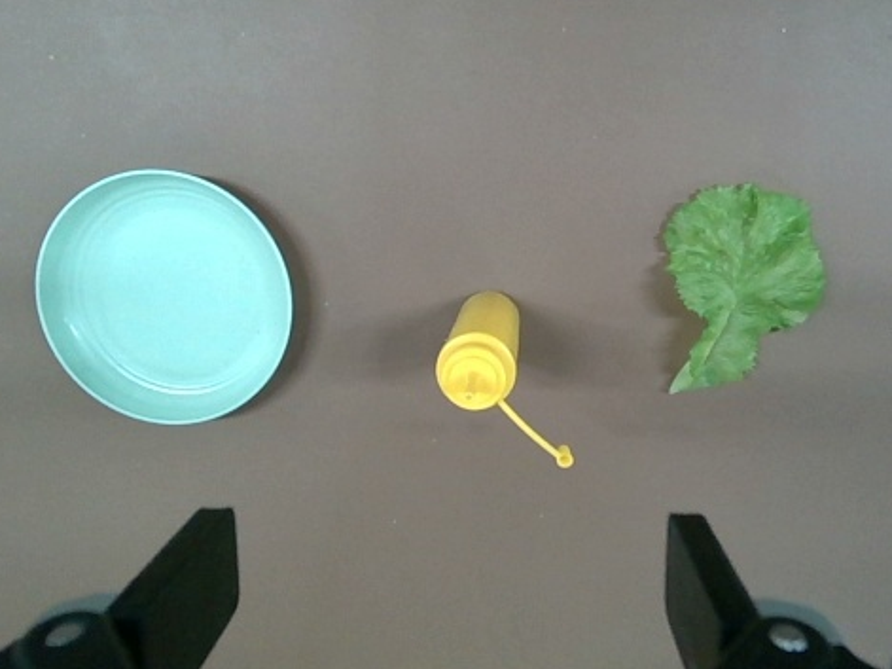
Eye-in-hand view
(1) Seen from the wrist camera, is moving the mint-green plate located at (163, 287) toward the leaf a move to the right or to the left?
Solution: Right
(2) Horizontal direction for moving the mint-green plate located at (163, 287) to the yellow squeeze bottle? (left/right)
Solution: Right
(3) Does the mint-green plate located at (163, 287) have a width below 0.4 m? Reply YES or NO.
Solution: YES
